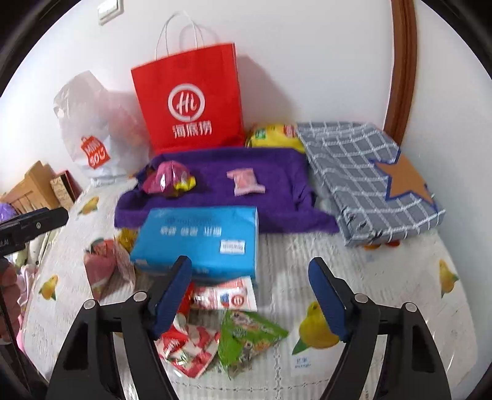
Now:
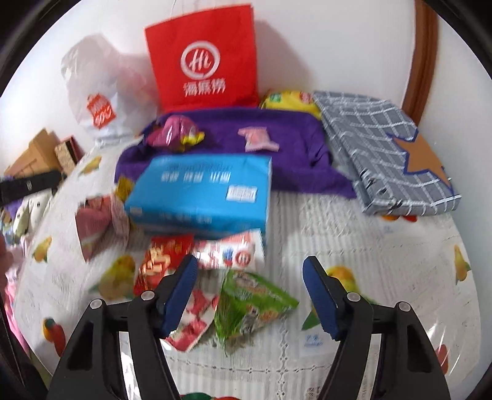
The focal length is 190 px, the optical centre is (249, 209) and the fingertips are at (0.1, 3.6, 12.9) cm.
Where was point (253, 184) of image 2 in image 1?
[241, 238]
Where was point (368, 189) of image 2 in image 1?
[348, 225]
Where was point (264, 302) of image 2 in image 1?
[257, 336]
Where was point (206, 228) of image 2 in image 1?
[204, 275]
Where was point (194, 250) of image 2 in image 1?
[195, 294]
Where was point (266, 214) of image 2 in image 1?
[255, 263]
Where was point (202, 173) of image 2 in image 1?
[196, 227]
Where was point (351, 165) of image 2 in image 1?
[333, 201]
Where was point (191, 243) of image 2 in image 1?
[193, 289]
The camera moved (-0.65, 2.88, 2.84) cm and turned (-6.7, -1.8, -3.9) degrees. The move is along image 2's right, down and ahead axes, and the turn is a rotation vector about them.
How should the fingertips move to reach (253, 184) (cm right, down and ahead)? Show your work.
Match in image 1: (241, 238)
Lens distortion: small
With the camera's turn undone = (241, 238) rotated by (6.7, 1.8, 3.9) degrees = (246, 215)
Shift in y = 215 - 184 = 31 px
Pixels from centre = 215 - 209 = 6 px
Depth = (focal length * move down - pixels from centre * move ahead) / shift = (190 * 2.88 - 6 * 2.84) / 31 = (547.2 - 17.04) / 31 = 530.16 / 31 = 17.1 cm
Right of the camera = (x - centre x) * depth / focal length = (253 - 249) * 17.1 / 190 = 0.4 cm
Down from the camera = (y - centre y) * depth / focal length = (184 - 209) * 17.1 / 190 = -2.3 cm
Offset = (right, down, depth) - fingertips = (0.4, -2.3, 17.1) - (0.1, 3.6, 12.9) = (0.3, -5.9, 4.2) cm
Would the fingertips close on that exact spot? no
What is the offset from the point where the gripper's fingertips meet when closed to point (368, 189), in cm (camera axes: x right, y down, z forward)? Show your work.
Match in image 1: (348, 225)
Lens distortion: too large to triangulate
Depth ~ 20.0 cm
Right of the camera ~ 14.7 cm
Down from the camera ~ -2.5 cm
Offset = (right, down, depth) - fingertips = (14.7, -2.5, 20.0) - (0.1, 3.6, 12.9) = (14.6, -6.1, 7.1) cm
Would the fingertips close on that exact spot? no
